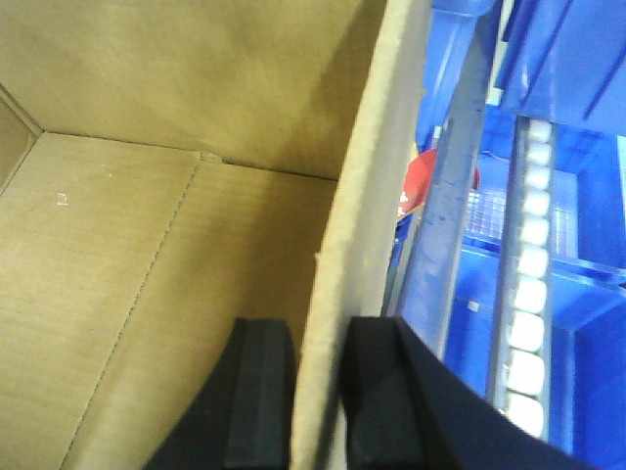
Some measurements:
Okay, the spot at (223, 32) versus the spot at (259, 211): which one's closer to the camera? spot at (223, 32)
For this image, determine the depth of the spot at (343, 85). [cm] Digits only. 24.6
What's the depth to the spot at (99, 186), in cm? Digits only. 35.0
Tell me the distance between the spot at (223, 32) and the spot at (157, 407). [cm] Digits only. 20.5
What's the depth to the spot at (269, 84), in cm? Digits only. 26.1
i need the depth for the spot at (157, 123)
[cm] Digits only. 33.0
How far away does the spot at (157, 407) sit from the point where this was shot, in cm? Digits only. 27.2
